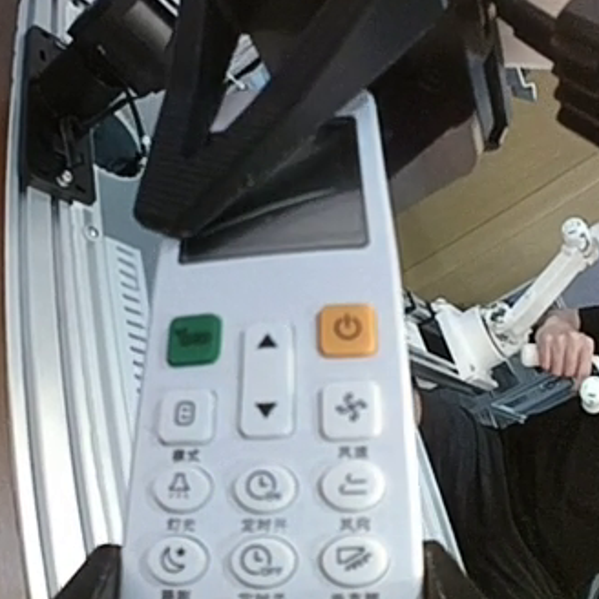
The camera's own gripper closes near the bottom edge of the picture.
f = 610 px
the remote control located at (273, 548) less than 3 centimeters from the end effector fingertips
Yes.
